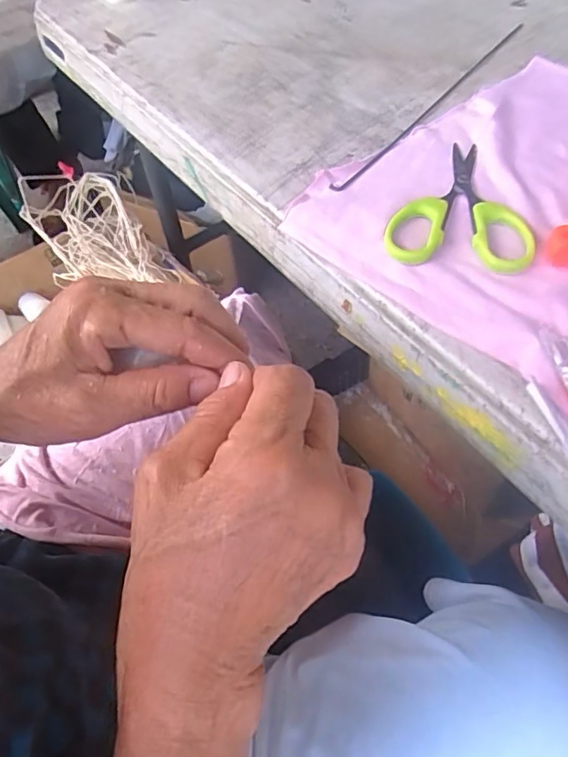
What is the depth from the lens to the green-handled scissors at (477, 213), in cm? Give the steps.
Edge pixels: (383, 237), (535, 237)
True size parallel to the image plane ≈ 8.9 cm
Apparent size = 535 - 383 = 152 px
Focal length ≈ 530 px
Distance from the camera = focal length · true size / apparent size = 530 · 8.9 / 152 = 31.0 cm
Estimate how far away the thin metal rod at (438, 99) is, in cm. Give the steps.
Edge pixels: (330, 189), (522, 26)
True size parallel to the image plane ≈ 17.9 cm
Apparent size = √((522 - 330)² + (189 - 26)²) = 252 px
Distance from the camera = focal length · true size / apparent size = 530 · 17.9 / 252 = 37.6 cm
